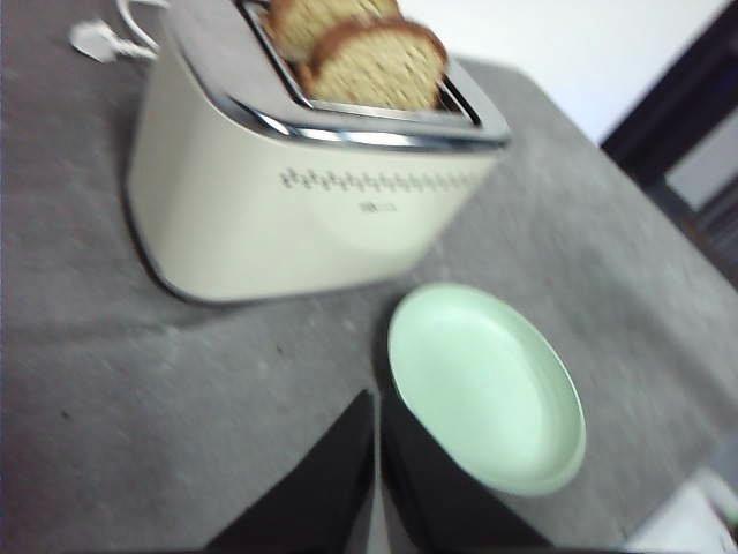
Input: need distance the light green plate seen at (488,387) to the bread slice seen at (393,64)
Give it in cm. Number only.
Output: 29.8
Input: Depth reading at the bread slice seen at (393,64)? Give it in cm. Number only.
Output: 34.1
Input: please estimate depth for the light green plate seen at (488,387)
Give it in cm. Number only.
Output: 48.9
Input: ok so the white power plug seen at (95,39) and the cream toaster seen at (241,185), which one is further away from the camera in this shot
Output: white power plug
